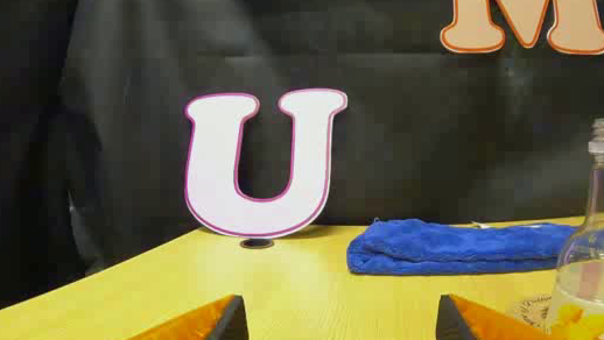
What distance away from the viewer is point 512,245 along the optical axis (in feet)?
1.17

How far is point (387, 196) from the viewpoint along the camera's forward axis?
62.6 cm

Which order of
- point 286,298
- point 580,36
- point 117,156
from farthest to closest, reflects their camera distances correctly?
point 117,156 > point 580,36 > point 286,298

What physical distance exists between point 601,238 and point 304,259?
0.40m

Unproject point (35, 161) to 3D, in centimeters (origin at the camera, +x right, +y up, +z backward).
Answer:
(-56.5, 0.5, -64.3)

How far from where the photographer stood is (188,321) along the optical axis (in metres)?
0.11

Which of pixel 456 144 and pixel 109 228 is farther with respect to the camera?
pixel 109 228

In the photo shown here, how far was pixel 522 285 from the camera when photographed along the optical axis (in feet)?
1.03

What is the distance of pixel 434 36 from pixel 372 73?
13.1 centimetres

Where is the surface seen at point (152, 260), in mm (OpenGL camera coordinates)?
(-208, -143, -474)

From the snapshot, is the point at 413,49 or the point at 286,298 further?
the point at 413,49

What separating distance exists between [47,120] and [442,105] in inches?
30.90

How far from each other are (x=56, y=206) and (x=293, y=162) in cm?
53.5

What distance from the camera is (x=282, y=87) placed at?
0.64 meters

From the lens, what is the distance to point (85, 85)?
665 millimetres

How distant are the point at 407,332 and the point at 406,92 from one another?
1.463 ft

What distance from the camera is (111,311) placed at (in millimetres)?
303

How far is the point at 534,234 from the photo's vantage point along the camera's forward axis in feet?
1.18

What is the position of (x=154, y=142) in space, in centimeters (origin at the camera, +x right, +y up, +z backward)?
(-28.0, 5.3, -66.7)

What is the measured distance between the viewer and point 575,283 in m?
0.13

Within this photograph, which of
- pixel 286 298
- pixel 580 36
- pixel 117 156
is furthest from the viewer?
pixel 117 156

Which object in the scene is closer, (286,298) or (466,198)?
(286,298)

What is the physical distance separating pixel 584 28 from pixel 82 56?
0.98 meters
